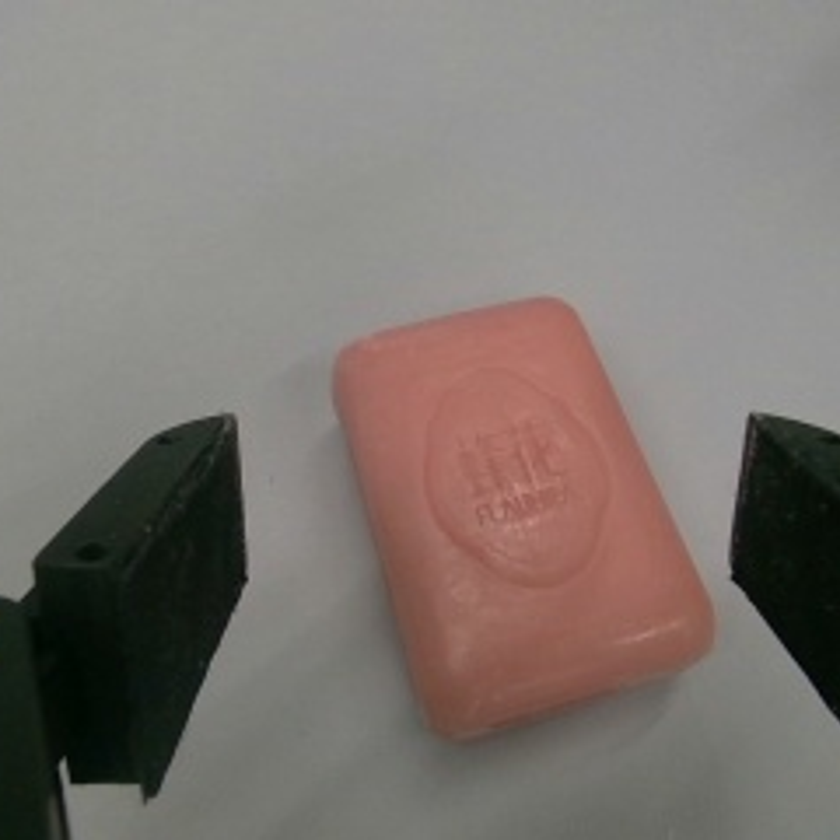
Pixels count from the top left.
<question>teleop here, will the pink soap bar fit between the pads at 3.1 cm open? True or false?</question>
<answer>False.</answer>
<question>How long is the pink soap bar in actual size? Tell me briefly.</question>
<answer>The estimate for the length of the pink soap bar is 7.4 cm.</answer>
<question>Let me know the depth of the pink soap bar. Tell me briefly.</question>
<answer>The z-distance from the camera to the pink soap bar is 12.7 cm.</answer>
